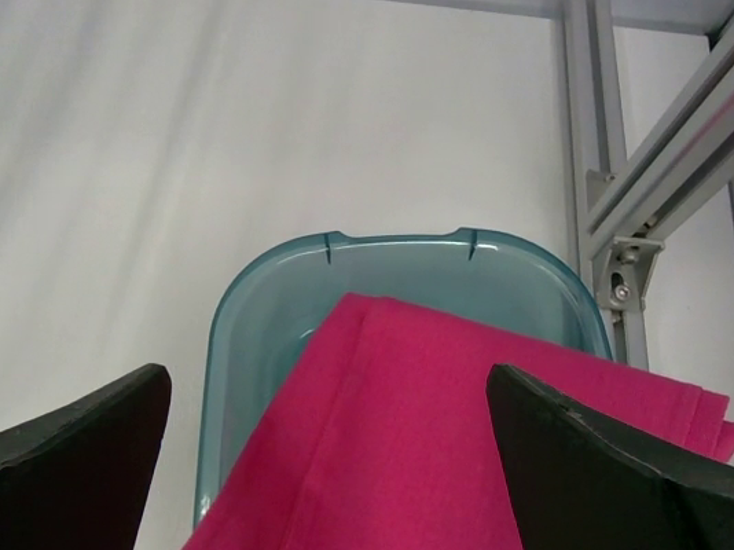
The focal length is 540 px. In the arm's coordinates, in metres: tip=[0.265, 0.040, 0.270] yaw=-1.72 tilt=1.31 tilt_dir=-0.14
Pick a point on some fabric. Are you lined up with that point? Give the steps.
Fabric: pixel (360, 510)
Going straight down, the gripper lands at: (336, 473)
Error right in the image ≈ 0.014 m
Error up in the image ≈ -0.022 m
Image right, in the arm's axes = (cos(yaw), sin(yaw)) = (cos(-1.72), sin(-1.72)) = (-0.149, -0.989)
Image up, in the arm's axes = (-sin(yaw), cos(yaw)) = (0.989, -0.149)
Move = error right × image right + error up × image up = 0.014 × (-0.149, -0.989) + (-0.022) × (0.989, -0.149) = (-0.024, -0.011) m
Goal = tip + move = (0.265, 0.040) + (-0.024, -0.011) = (0.241, 0.029) m
Distance to move = √((-0.024)² + (-0.011)²) = 0.026 m
Lined up (within 0.02 m)? 0.026 ≥ 0.02, so no
